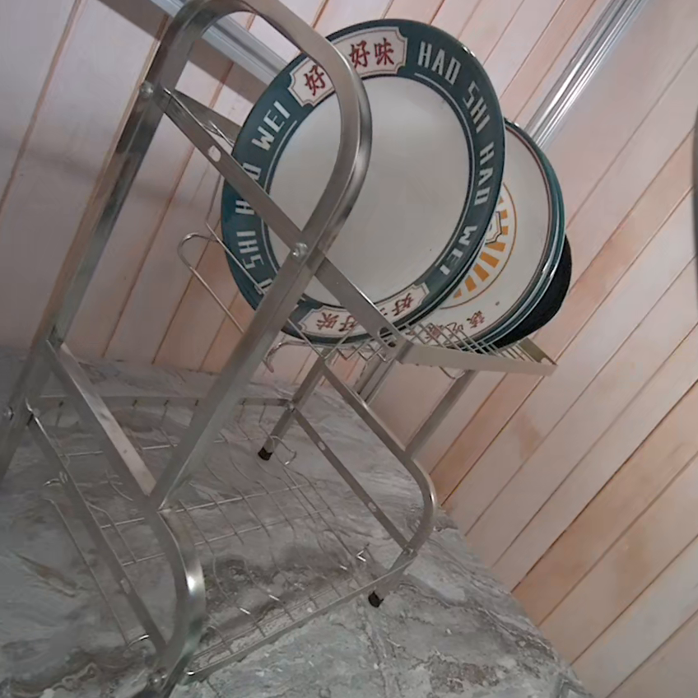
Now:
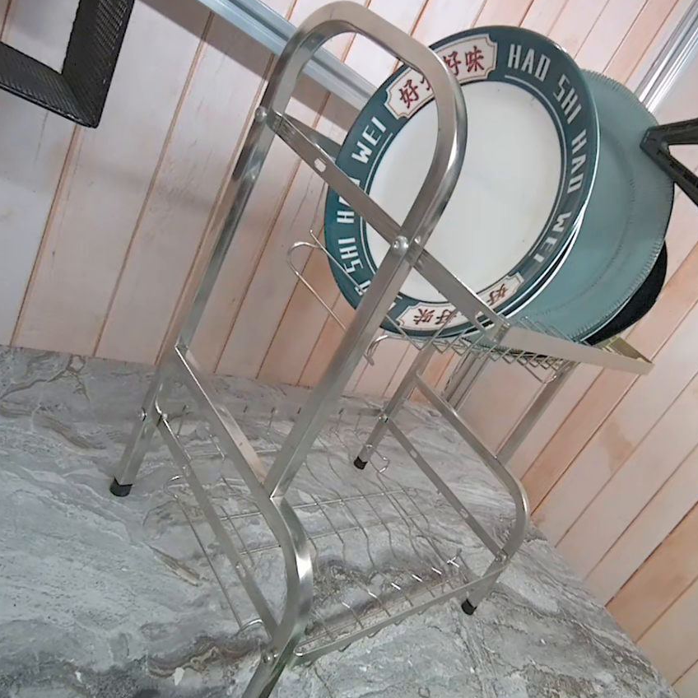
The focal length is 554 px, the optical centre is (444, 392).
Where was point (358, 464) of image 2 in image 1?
[263, 455]
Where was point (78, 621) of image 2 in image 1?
out of view
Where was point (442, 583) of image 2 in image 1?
[348, 579]
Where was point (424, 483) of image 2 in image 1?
[333, 475]
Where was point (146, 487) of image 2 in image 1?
[15, 488]
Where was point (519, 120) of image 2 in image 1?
[428, 122]
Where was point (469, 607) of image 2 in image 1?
[376, 600]
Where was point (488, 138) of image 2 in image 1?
[396, 137]
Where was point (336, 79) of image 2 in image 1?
[240, 48]
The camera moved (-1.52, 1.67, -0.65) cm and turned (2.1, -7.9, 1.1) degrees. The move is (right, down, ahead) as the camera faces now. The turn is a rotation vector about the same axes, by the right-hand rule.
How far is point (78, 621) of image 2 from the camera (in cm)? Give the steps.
Match in image 1: out of view, so can't triangulate
Depth ≈ 38.1 cm
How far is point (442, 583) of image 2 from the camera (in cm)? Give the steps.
Match in image 1: (348, 579)
Lens distortion: small, but non-square pixels can throw off triangulation
Depth ≈ 63.4 cm
